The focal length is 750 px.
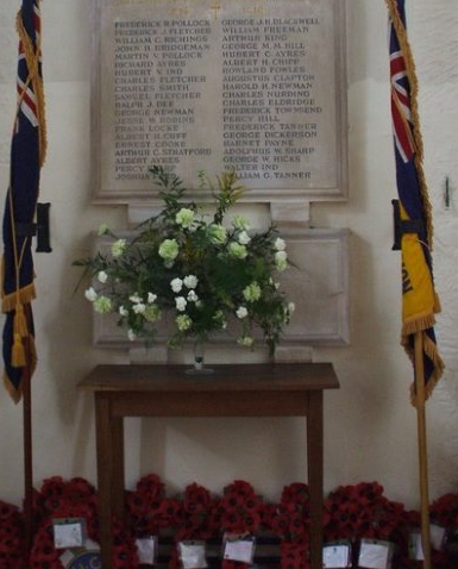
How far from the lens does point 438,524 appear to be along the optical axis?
319 cm

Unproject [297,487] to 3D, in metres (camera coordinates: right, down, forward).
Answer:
(0.29, 0.86, 3.20)

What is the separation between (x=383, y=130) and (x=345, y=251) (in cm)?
57

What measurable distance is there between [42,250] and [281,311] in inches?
39.2

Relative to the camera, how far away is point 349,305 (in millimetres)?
3305

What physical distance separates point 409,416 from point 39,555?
5.41 feet

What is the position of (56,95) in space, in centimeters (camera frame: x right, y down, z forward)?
(-78, -85, 334)

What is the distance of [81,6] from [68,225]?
38.9 inches

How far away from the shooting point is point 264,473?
333 centimetres

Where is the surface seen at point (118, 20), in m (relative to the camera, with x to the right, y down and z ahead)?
(-0.49, -1.17, 3.30)

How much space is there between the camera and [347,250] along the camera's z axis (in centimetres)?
329

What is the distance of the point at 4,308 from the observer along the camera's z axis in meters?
2.92

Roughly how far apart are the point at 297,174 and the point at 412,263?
0.68 metres

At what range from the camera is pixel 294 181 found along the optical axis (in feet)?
10.8

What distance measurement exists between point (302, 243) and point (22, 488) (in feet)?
5.44

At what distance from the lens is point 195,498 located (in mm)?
3215

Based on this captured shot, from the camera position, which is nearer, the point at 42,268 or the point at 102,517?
the point at 102,517

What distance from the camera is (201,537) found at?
3138 millimetres

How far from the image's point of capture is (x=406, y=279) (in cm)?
296
